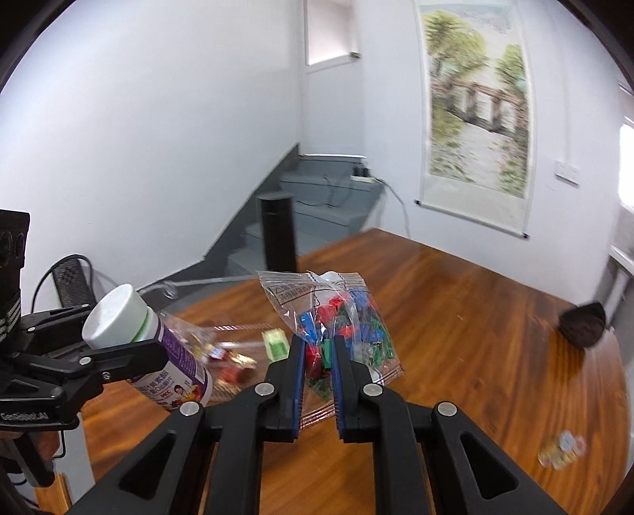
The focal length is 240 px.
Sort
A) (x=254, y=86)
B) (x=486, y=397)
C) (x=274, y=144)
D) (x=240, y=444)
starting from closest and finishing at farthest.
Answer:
1. (x=240, y=444)
2. (x=486, y=397)
3. (x=254, y=86)
4. (x=274, y=144)

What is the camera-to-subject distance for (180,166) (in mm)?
1385

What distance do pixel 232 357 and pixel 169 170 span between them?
1582 millimetres

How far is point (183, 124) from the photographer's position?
49.54 inches

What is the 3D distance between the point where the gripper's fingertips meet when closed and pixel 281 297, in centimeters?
3.3

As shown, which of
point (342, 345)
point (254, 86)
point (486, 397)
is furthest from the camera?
point (254, 86)

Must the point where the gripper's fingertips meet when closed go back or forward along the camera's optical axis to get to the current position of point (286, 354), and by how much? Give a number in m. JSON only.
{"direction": "forward", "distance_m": 0.190}

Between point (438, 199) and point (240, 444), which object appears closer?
point (240, 444)

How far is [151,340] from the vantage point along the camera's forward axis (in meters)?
0.100

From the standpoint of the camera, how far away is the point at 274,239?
1.371ft

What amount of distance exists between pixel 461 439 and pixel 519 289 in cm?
66.6

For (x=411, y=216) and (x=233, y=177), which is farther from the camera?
(x=233, y=177)

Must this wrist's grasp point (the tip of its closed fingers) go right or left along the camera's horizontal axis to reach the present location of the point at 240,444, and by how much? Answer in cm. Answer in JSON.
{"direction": "left", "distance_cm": 2.0}

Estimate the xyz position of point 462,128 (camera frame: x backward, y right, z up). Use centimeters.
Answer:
(-105.2, 86.4, 88.7)

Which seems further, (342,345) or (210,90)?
(210,90)

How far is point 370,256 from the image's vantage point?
0.650 m

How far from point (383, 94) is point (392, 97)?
77 mm

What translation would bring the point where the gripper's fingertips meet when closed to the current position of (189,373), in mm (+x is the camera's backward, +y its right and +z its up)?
(-3, -82, -24)

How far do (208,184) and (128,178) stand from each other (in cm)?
62.3

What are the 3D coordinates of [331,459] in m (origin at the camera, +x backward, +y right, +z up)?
(-0.221, 0.017, -0.206)

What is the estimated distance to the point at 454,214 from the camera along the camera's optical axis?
1.339 meters

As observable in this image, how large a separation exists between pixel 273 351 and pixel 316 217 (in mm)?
1454

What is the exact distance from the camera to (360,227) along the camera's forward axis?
1.607 m

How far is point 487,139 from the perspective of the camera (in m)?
0.971

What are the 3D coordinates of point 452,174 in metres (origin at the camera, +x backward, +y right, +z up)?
(-1.237, 0.837, 0.641)

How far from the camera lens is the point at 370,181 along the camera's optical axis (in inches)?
62.69

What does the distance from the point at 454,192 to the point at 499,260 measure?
51.3cm
